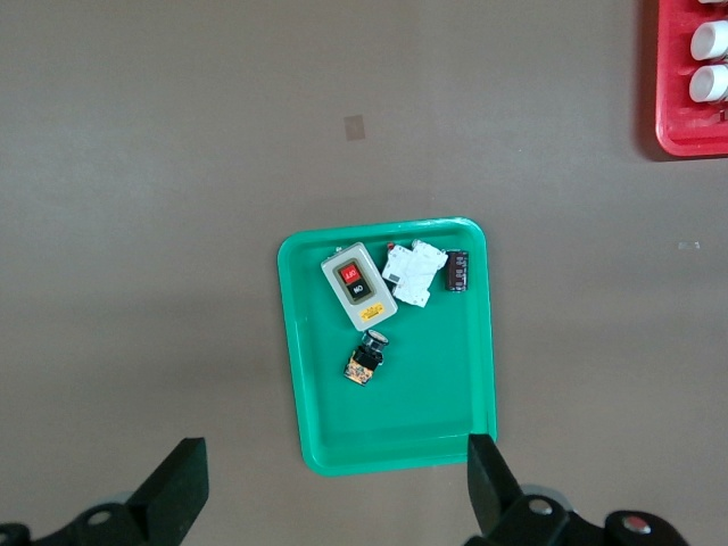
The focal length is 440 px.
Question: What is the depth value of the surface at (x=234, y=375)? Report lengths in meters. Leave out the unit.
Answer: 0.601

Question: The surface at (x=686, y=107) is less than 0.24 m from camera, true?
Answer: no

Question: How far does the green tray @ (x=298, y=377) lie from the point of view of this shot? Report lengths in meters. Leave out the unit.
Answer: 0.575

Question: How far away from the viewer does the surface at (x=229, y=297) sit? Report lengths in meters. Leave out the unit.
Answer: 0.585

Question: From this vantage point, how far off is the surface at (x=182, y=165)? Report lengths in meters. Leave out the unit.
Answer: 0.559

